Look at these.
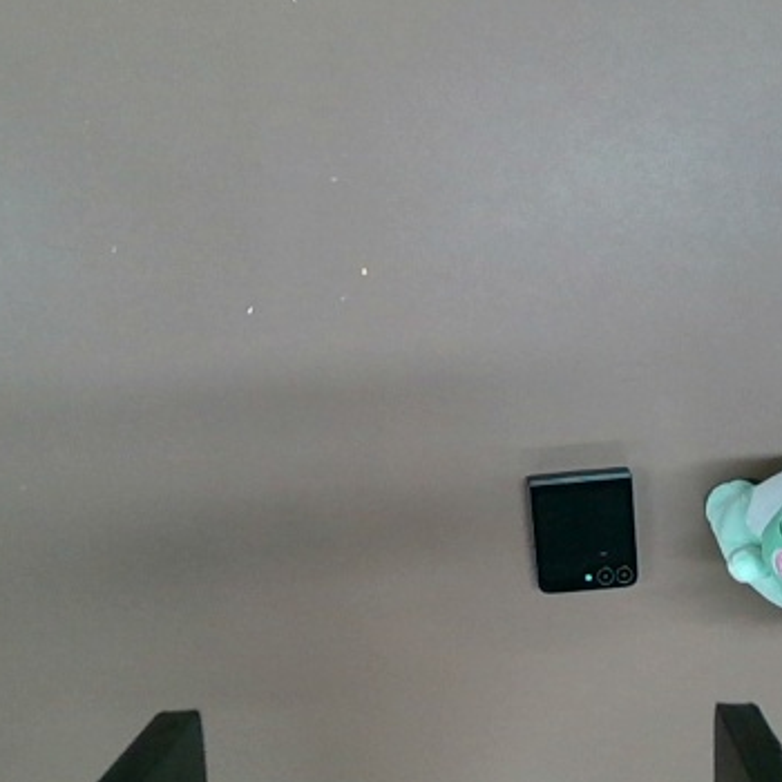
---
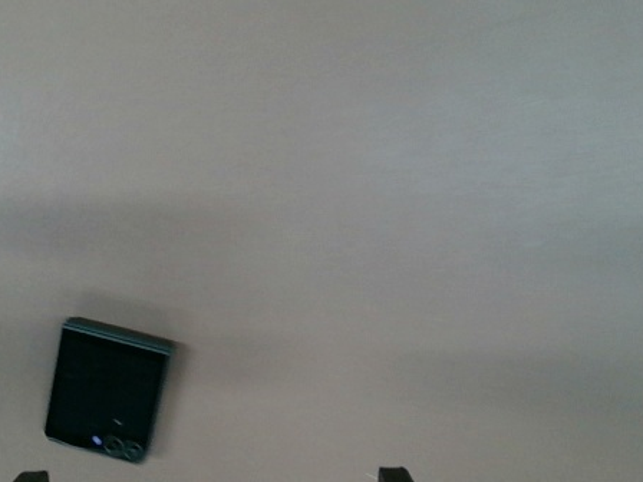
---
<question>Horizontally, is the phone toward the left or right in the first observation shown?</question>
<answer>right</answer>
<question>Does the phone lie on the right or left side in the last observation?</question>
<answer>left</answer>
